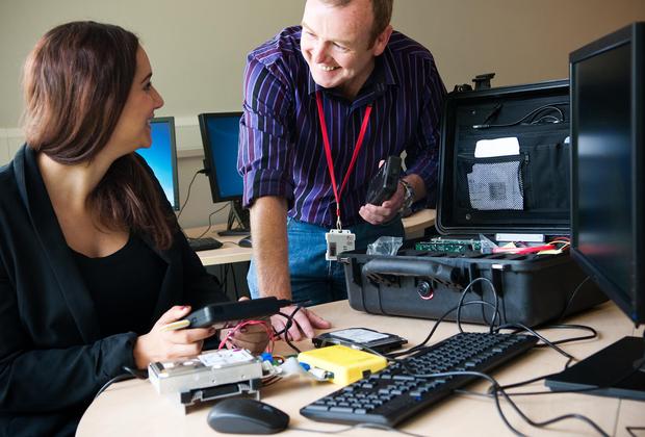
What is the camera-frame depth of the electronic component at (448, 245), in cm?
179.7
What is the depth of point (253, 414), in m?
1.05
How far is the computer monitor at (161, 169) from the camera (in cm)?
315.0
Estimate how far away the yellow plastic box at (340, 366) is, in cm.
125.4
